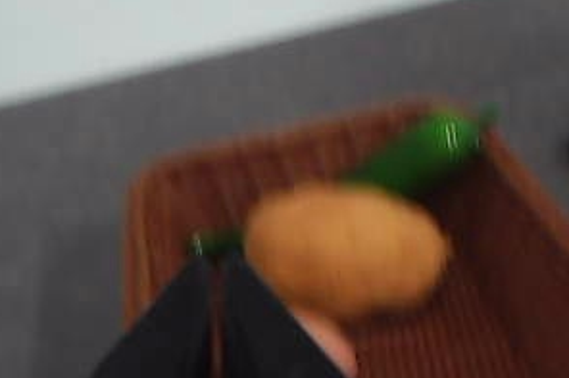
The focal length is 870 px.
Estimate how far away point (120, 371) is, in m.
0.09
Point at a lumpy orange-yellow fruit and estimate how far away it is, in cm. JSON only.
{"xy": [341, 252], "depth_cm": 39.2}
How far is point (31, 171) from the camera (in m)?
0.65
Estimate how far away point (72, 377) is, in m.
0.44
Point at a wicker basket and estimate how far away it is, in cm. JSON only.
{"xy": [533, 373], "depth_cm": 37.0}
